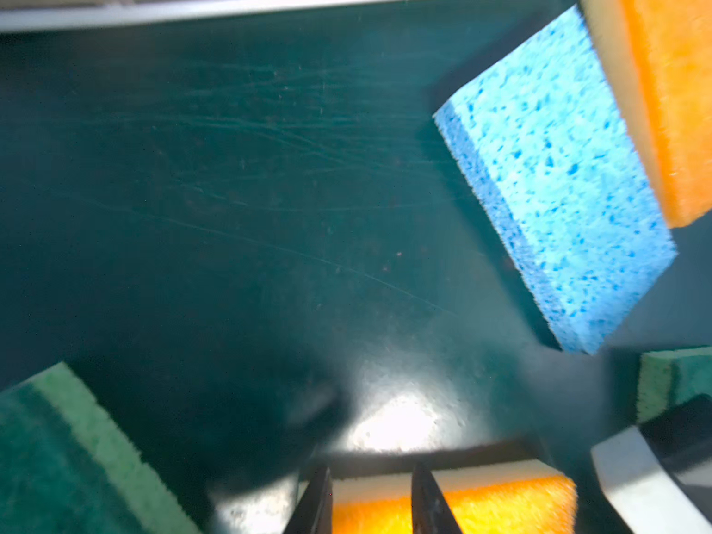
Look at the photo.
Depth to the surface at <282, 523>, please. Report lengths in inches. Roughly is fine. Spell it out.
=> four inches
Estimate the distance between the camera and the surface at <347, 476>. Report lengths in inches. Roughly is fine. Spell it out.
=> four inches
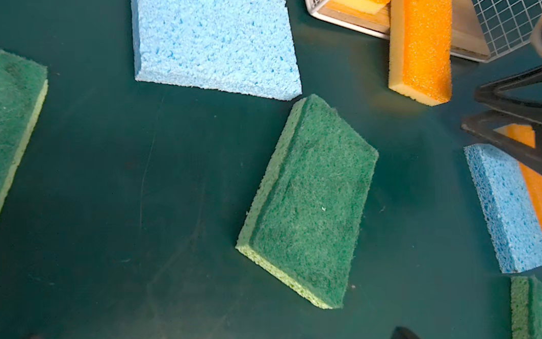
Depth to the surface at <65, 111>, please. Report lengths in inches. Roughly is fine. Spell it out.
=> six inches
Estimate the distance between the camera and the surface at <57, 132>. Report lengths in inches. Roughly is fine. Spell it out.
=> six inches
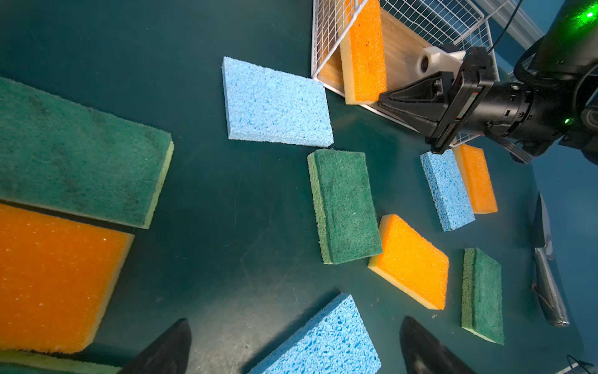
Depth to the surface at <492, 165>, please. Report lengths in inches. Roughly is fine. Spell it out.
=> seventeen inches
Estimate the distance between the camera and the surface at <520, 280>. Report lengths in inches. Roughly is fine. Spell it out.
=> sixteen inches
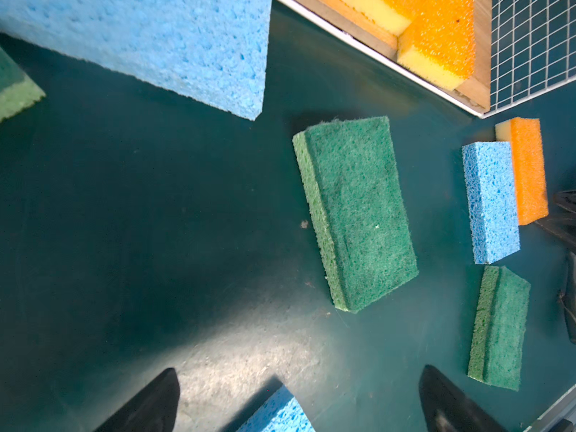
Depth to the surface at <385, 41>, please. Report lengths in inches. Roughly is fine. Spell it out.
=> seven inches
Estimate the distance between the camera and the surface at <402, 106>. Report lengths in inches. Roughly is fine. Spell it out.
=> eight inches
